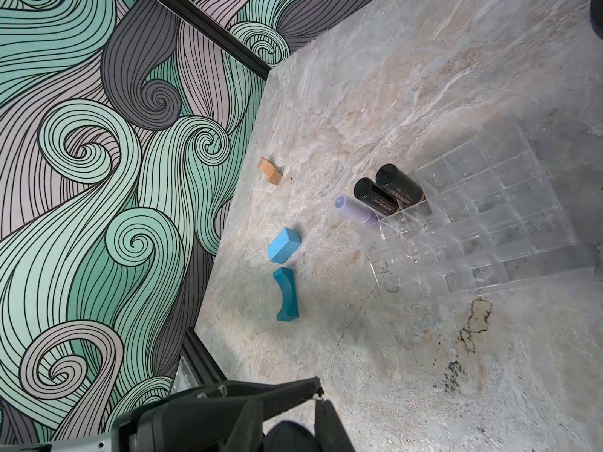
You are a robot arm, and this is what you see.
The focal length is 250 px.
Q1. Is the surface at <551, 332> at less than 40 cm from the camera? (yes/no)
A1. yes

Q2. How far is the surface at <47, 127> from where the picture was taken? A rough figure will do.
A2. approx. 45 cm

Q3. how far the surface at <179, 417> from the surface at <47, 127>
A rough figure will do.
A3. approx. 59 cm

